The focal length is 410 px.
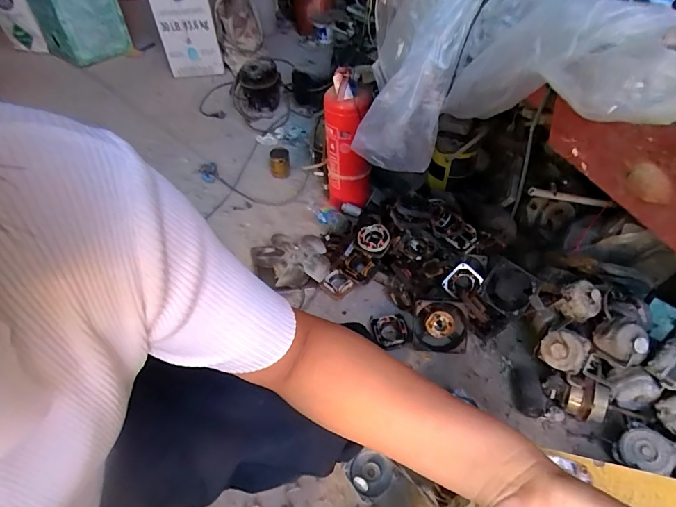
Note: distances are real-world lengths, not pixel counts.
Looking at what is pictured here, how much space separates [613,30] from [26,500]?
0.598 meters

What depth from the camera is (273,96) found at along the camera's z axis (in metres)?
1.603

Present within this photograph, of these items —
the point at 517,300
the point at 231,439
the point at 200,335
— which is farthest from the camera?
the point at 517,300

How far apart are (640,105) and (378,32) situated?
23.32 inches

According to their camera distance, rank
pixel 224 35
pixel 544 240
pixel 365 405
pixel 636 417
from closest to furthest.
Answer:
pixel 365 405, pixel 636 417, pixel 544 240, pixel 224 35

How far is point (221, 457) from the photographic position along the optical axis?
407 millimetres

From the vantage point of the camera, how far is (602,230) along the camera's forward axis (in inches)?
39.81

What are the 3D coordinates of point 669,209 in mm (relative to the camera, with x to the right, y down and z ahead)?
(326, -43, 402)

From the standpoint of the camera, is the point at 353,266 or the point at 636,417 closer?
the point at 636,417

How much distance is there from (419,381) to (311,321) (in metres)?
0.110

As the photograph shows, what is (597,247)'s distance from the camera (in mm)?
1000

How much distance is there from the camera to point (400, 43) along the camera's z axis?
735mm

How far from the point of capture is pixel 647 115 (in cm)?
36.6

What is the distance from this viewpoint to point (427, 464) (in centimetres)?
31.0

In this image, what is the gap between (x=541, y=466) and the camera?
0.895ft

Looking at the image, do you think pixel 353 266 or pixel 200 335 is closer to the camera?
pixel 200 335

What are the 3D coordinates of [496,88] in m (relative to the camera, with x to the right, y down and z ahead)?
(0.208, -0.217, 0.539)

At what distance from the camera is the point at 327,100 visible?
1.002 m

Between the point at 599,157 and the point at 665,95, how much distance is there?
12.5cm

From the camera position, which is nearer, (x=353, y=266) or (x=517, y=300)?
(x=517, y=300)

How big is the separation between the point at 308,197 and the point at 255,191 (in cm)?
18.9

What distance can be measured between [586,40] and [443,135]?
74.3 centimetres

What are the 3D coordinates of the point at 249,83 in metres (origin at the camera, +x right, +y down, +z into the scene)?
(-0.339, -0.646, 1.559)
